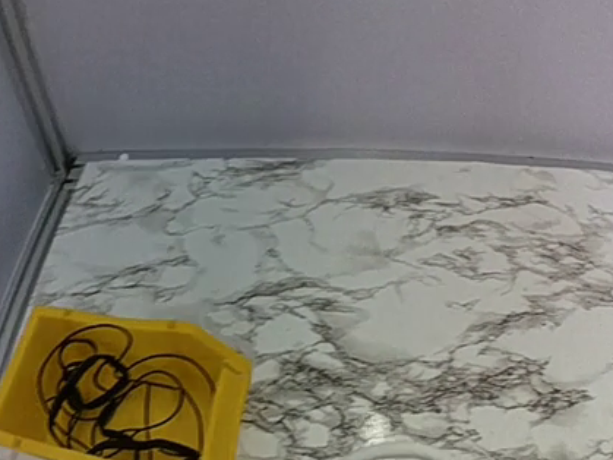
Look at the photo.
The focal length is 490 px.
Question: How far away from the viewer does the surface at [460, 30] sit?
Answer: 49.6cm

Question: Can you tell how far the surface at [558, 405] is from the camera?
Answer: 38.1cm

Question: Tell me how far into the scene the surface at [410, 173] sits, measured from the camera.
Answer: 58.0cm

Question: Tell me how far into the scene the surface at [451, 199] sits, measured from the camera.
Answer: 55.0cm

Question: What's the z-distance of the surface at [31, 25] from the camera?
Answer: 48.0cm

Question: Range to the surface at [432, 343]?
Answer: 42.6cm

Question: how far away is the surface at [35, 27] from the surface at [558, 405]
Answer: 67.1cm

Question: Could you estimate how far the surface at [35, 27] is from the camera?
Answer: 48.2cm

